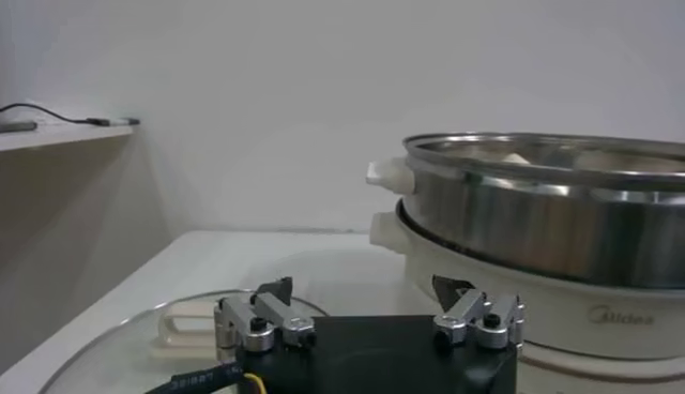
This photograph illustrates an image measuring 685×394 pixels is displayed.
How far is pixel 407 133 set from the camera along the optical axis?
0.678m

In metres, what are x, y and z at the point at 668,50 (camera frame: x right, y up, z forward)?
(0.572, 0.267, 0.617)

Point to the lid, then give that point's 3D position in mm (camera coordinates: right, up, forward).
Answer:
(128, 344), at (-244, -161, 399)

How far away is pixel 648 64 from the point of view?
62.4 centimetres

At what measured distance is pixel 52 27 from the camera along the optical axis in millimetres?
666

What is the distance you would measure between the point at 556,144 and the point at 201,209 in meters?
0.649

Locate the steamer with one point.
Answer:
(547, 210)

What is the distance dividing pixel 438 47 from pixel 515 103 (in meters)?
0.177

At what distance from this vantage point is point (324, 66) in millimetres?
655

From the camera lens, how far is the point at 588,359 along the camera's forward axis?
24.2 centimetres

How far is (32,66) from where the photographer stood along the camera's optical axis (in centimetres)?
68.7

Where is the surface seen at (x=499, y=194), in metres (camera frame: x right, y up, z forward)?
(0.109, 0.006, 0.244)

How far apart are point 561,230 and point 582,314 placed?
5.9 cm

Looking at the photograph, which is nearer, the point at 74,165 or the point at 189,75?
the point at 189,75

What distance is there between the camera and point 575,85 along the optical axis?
0.637 meters

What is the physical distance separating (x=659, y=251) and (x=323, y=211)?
56.6cm

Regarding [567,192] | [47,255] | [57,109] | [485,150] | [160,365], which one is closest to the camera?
[567,192]

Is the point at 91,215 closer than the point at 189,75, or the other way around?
the point at 189,75

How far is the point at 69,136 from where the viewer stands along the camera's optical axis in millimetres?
561
